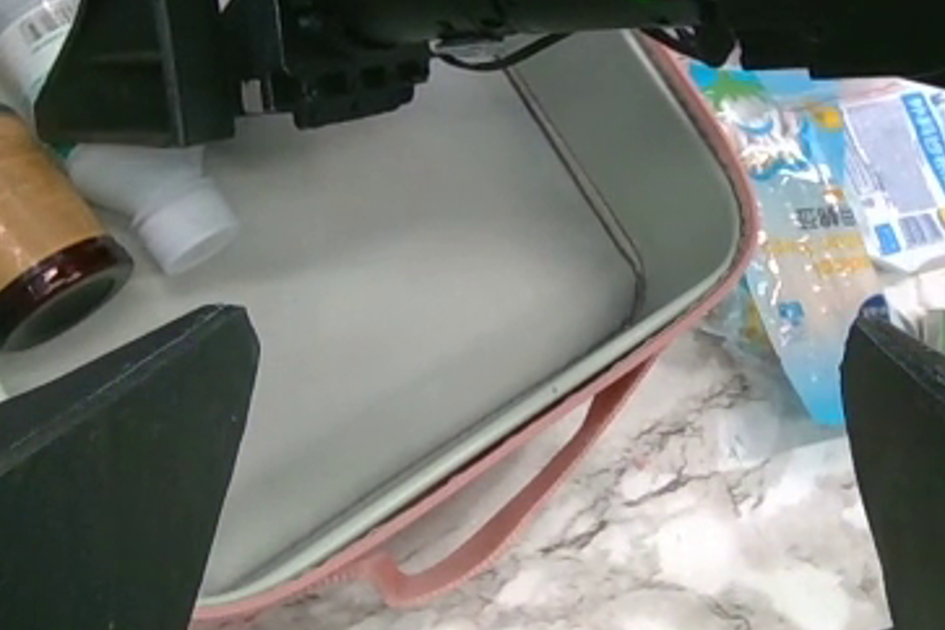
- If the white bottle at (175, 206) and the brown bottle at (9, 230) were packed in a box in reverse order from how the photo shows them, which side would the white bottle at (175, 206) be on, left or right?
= left
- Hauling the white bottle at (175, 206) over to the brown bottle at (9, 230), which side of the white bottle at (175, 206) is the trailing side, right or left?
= right
